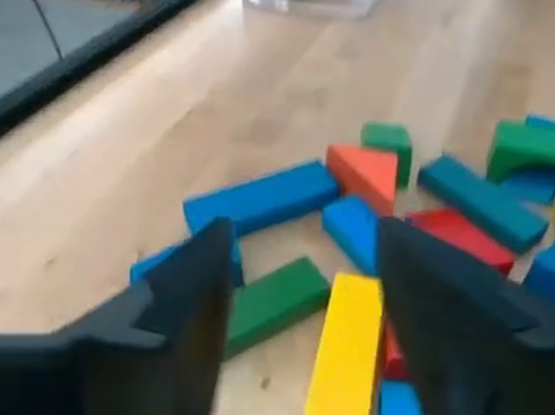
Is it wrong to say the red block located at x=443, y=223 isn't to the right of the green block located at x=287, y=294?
yes
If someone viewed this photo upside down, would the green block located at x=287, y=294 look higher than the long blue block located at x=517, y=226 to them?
yes
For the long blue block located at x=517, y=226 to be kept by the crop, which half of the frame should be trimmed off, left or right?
left
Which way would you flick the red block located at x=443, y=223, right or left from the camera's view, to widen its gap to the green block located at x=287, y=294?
right
